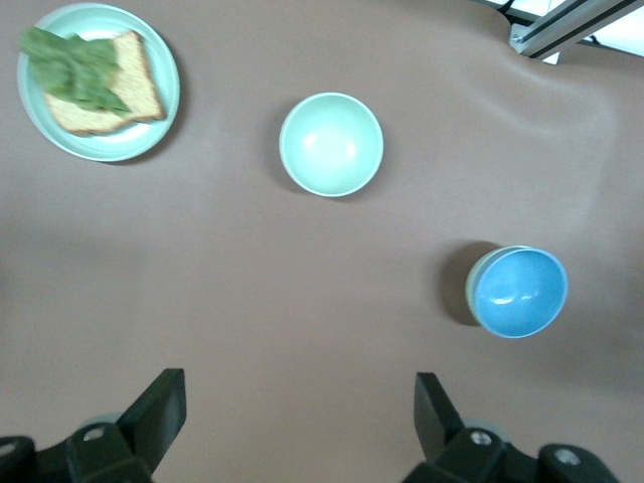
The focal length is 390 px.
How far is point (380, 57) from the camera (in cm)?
55.7
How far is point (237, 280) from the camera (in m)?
0.577
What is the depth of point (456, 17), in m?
0.559
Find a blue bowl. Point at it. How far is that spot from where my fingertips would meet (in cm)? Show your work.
Where the fingertips would meet: at (300, 393), depth ≈ 16.4 cm
Blue bowl: at (517, 286), depth ≈ 59.5 cm
Ahead = object depth - fingertip depth = 59.5 - 16.4 = 43.1 cm
Right of the fingertips ≈ 30.5 cm
Down from the fingertips ≈ 0.0 cm
Total distance = √(ahead² + right² + down²) = √(43.1² + 30.5² + 0.0²) = 52.8 cm
